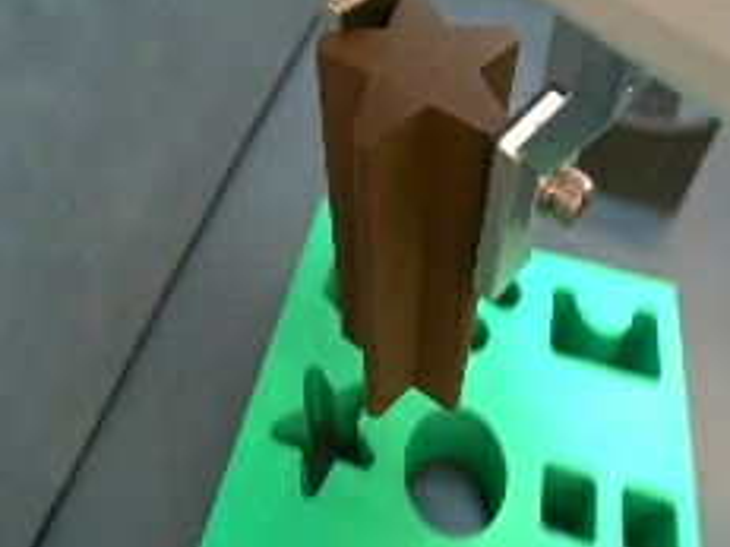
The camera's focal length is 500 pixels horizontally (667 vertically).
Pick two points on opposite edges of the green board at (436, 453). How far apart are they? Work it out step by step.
Real size ≈ 23.1 cm
Edge pixels: (235, 453), (690, 453)
Apparent size = 690 - 235 = 455 px
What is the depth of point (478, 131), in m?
0.111
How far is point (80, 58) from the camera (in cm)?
32.7
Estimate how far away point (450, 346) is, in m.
0.151
